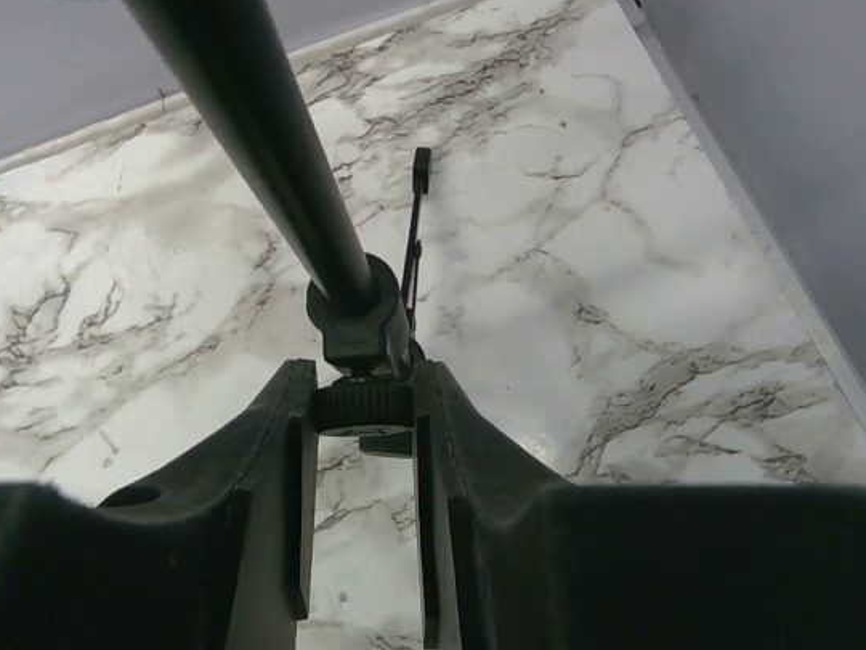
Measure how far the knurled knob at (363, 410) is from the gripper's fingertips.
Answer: 0.9 inches
